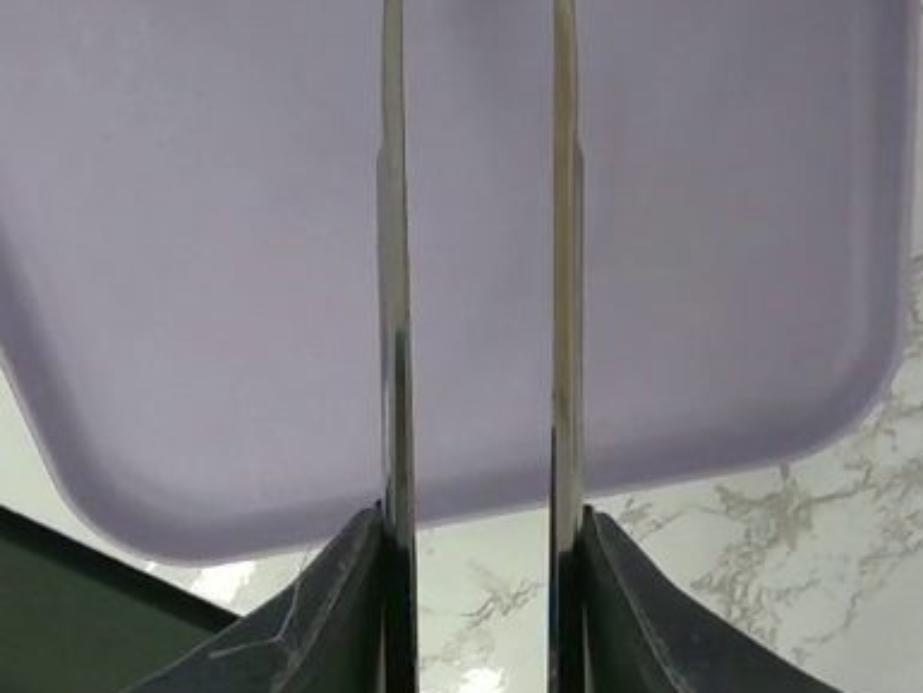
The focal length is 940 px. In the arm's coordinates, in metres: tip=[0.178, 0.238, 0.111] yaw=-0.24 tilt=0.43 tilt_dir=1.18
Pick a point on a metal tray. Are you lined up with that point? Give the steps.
Metal tray: at (118, 20)
Where the gripper would land: (457, 316)
Offset right in the picture ≈ -0.072 m
Offset up in the picture ≈ 0.071 m
Picture right, in the arm's axes = (cos(yaw), sin(yaw)) = (cos(-0.24), sin(-0.24)) = (0.971, -0.238)
Picture up, in the arm's axes = (-sin(yaw), cos(yaw)) = (0.238, 0.971)
Move = offset right × picture right + offset up × picture up = -0.072 × (0.971, -0.238) + 0.071 × (0.238, 0.971) = (-0.053, 0.086) m
Goal = tip + move = (0.178, 0.238) + (-0.053, 0.086) = (0.125, 0.324) m
Distance to move = √((-0.053)² + 0.086²) = 0.101 m
Lined up (within 0.02 m)? 0.101 ≥ 0.02, so no
